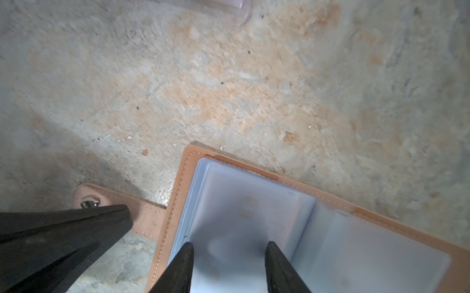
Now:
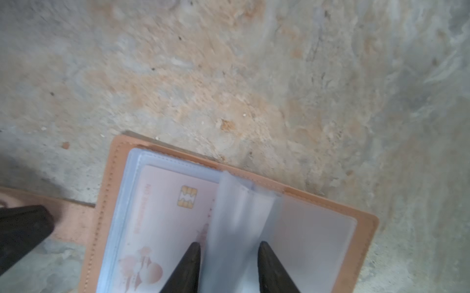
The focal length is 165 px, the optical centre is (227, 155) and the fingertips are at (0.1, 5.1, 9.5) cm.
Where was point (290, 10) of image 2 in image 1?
[371, 12]
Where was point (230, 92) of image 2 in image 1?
[296, 104]
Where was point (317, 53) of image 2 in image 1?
[401, 57]
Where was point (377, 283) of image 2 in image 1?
out of view
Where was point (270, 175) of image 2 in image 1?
[333, 191]
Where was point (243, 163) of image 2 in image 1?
[305, 176]
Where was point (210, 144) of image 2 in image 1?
[272, 156]
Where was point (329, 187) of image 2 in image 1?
[406, 210]
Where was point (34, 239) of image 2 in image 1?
[120, 233]
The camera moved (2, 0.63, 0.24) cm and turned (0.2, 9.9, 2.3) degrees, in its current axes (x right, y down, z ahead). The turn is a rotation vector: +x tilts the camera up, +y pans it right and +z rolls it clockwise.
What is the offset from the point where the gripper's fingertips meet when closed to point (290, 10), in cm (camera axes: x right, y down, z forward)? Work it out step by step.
Same point in image 1: (371, 12)
Lens distortion: small
Without the rotation = (371, 12) rotated by (-0.2, -9.9, -2.3) degrees = (322, 25)
Parallax in x = 322 - 290 = 32 px
Pixels from centre = 322 - 227 = 95 px
Depth = (focal length * move right - pixels from centre * move ahead) / parallax = (165 * 2 - 95 * 0.24) / 32 = (330 - 22.8) / 32 = 307.2 / 32 = 9.6 cm
Right of the camera: about 3.7 cm
Down from the camera: about -7.9 cm
Offset = (right, down, depth) - fingertips = (3.7, -7.9, 9.6) - (0.1, 5.1, 9.5) = (3.6, -13.0, 0.1) cm
Between the fingers? no
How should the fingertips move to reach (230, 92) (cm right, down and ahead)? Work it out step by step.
Same point in image 1: (296, 104)
Lens distortion: small
Without the rotation = (296, 104) rotated by (-0.2, -9.9, -2.3) degrees = (262, 105)
Parallax in x = 262 - 230 = 32 px
Pixels from centre = 262 - 227 = 35 px
Depth = (focal length * move right - pixels from centre * move ahead) / parallax = (165 * 2 - 35 * 0.24) / 32 = (330 - 8.4) / 32 = 321.6 / 32 = 10.1 cm
Right of the camera: about 0.2 cm
Down from the camera: about -3.6 cm
Offset = (right, down, depth) - fingertips = (0.2, -3.6, 10.1) - (0.1, 5.1, 9.5) = (0.1, -8.7, 0.6) cm
Between the fingers? no
